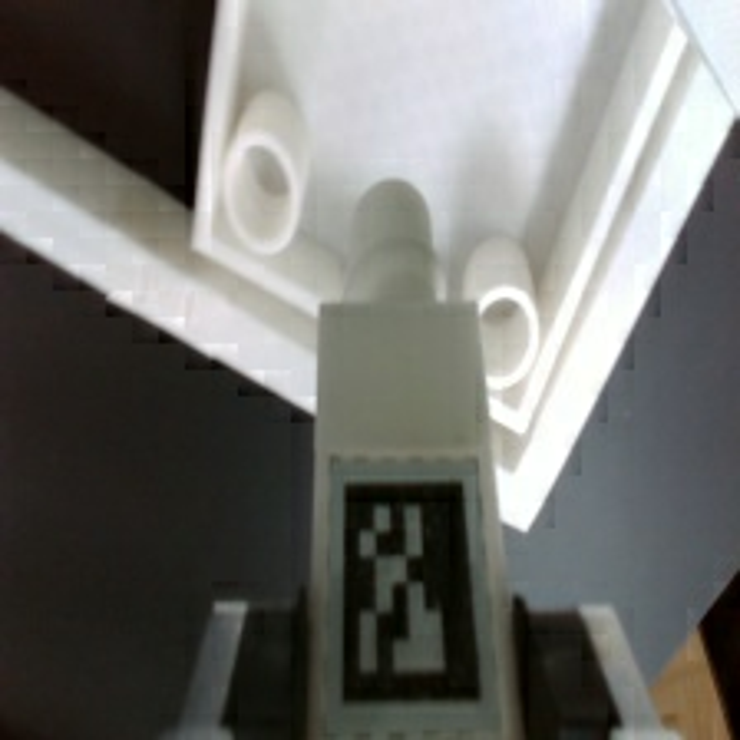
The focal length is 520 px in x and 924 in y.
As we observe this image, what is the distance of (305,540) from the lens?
0.334 meters

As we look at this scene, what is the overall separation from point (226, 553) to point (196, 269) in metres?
0.138

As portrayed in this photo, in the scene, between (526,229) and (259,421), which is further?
(259,421)

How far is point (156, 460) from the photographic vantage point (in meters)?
0.316

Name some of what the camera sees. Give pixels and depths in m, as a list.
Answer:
- square tabletop [431,100]: 0.230 m

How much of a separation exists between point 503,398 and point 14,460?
0.293 m

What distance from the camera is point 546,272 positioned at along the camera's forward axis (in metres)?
0.252

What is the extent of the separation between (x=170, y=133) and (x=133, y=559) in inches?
7.05

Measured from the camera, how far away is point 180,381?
11.63 inches

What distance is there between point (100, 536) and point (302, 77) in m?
0.227

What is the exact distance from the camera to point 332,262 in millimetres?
254

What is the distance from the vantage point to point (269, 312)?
24.6 cm

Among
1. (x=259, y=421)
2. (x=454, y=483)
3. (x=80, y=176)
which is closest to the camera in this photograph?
(x=454, y=483)

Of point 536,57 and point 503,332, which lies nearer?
point 536,57

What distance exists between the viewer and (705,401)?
0.282 meters

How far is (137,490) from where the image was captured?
32.5 cm

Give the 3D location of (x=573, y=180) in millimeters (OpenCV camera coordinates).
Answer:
(90, -47, 239)

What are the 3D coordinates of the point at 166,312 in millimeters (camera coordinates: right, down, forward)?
(-97, -14, 244)
